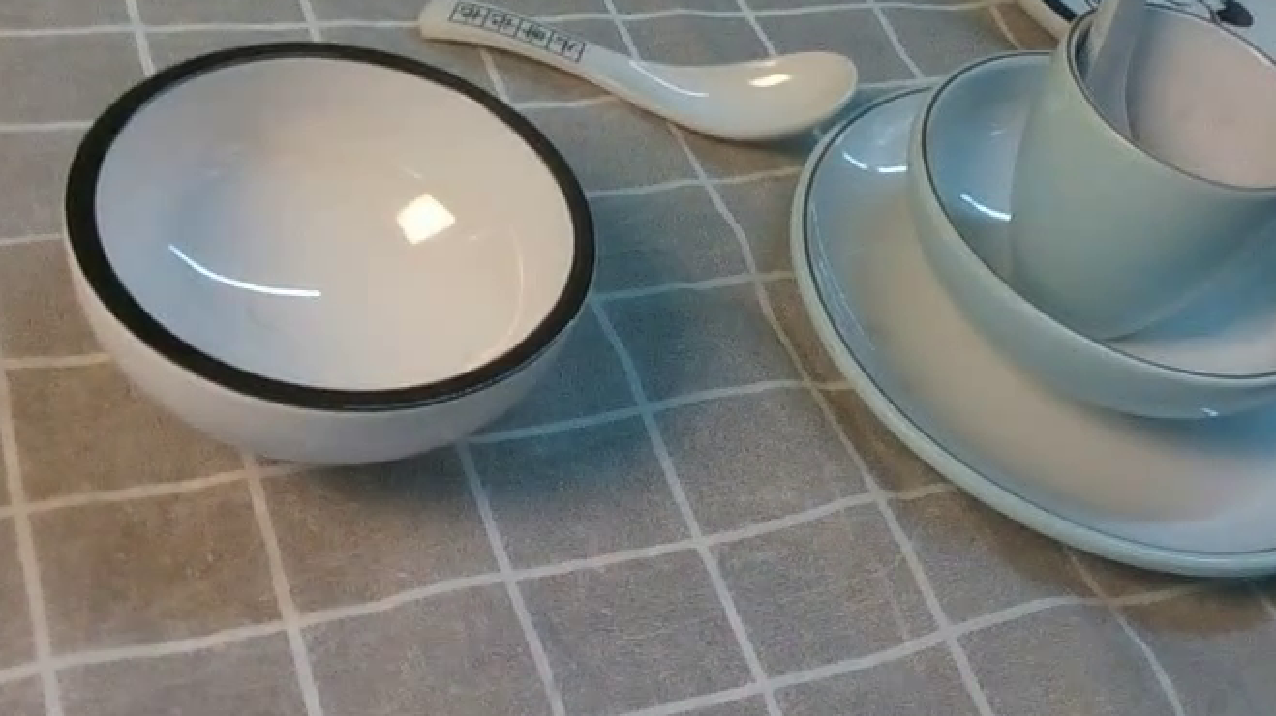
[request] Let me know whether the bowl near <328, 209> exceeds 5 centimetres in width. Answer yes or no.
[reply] yes
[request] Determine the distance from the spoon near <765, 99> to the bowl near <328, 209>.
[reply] Roughly 14.7 centimetres.
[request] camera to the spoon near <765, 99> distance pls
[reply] The depth is 51.6 centimetres.
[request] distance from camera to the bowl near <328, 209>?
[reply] The bowl near <328, 209> sits about 41.6 centimetres away.
